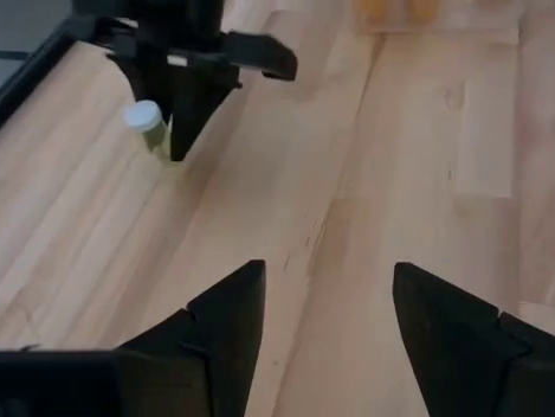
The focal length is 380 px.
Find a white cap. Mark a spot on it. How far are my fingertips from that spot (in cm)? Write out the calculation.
Where the fingertips would meet: at (337, 284), depth ≈ 11.0 cm
White cap: at (142, 116), depth ≈ 27.2 cm
Forward = object depth - fingertip depth = 27.2 - 11.0 = 16.2 cm
Right of the fingertips ≈ -12.3 cm
Down from the fingertips ≈ -9.1 cm
Total distance = √(forward² + right² + down²) = √(16.2² + (-12.3)² + (-9.1)²) = 22.3 cm
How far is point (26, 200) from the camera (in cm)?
35.8
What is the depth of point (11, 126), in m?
0.422
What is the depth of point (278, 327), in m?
0.262
